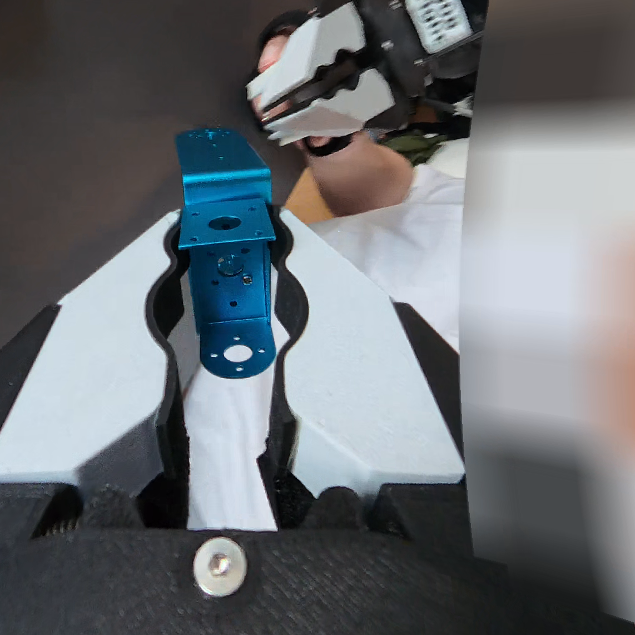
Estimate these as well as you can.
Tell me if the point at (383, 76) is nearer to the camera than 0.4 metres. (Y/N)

Y

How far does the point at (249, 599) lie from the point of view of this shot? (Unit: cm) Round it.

About 5 centimetres.

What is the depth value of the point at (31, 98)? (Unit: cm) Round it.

Roughly 18 centimetres.

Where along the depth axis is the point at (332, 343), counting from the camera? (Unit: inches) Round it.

I'd say 3 inches.

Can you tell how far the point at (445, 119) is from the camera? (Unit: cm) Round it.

About 136 centimetres from the camera.

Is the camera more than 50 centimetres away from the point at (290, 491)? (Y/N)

N

